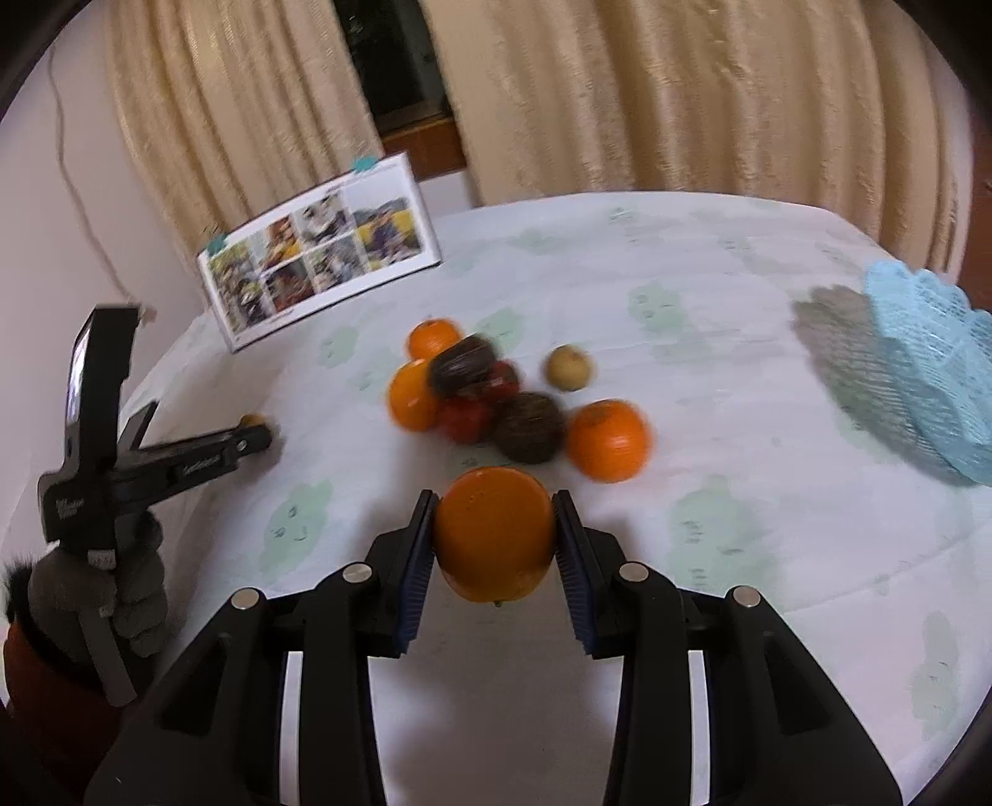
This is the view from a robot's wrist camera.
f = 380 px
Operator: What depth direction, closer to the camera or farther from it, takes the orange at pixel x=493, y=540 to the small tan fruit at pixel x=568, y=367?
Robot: farther
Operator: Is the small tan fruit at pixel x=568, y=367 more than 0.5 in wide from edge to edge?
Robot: yes
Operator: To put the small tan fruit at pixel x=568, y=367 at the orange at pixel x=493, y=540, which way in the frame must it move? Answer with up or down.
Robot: down
